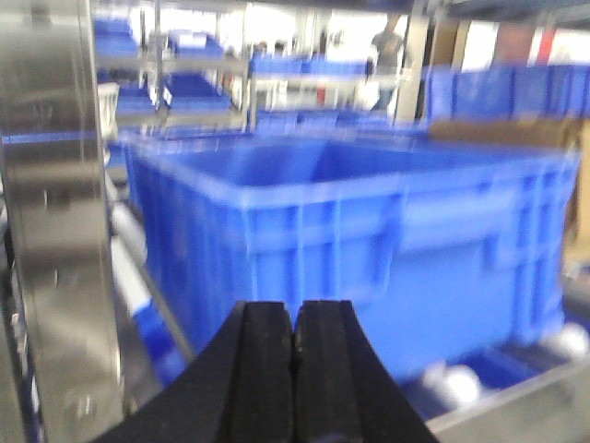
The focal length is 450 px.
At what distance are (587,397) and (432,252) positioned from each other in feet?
0.542

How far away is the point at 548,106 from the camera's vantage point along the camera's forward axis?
37.00 inches

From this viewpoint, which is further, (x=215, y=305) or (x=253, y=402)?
(x=215, y=305)

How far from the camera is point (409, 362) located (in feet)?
1.189

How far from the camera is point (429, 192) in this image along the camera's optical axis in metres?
0.328

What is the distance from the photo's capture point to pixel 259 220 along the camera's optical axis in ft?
0.912

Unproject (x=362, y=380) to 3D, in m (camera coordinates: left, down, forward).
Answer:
(-0.014, 0.032, 0.081)

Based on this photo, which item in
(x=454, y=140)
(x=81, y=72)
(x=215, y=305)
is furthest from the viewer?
(x=454, y=140)

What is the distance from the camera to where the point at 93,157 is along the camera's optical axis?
0.833 ft

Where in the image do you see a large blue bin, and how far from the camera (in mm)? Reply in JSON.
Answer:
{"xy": [369, 240], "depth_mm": 315}

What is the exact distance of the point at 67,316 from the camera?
0.893 ft

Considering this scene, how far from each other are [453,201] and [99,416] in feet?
0.929

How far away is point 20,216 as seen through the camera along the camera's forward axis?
0.247 metres

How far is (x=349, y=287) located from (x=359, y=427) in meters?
0.251

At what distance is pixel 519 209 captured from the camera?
0.386 meters

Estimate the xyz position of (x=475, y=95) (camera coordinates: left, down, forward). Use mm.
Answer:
(-426, -229, 1022)

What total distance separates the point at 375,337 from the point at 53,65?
0.271 metres

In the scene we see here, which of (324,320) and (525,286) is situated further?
(525,286)
